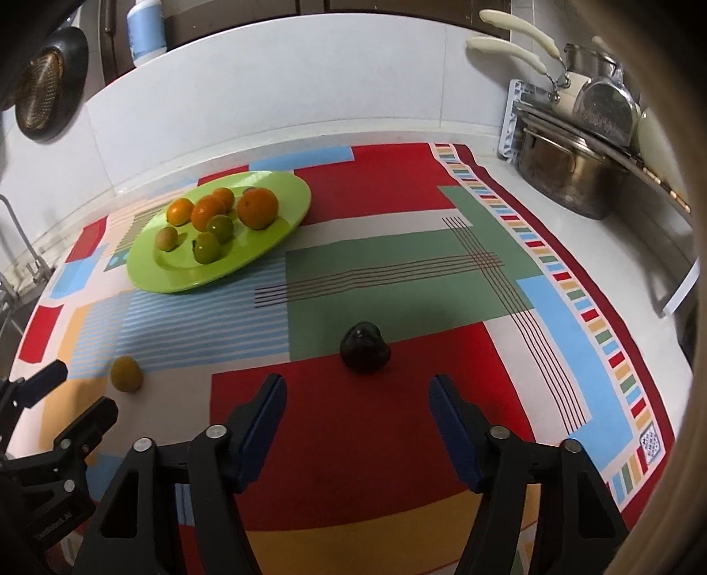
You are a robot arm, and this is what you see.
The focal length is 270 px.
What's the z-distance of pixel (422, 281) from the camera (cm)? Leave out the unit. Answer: 20.4
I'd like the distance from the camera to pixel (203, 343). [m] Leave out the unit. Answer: 0.171
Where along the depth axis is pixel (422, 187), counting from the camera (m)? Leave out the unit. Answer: 0.308
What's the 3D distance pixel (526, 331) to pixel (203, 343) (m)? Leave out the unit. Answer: 0.233
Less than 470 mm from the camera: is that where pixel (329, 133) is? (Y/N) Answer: Y
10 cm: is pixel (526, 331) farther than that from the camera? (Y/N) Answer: Y
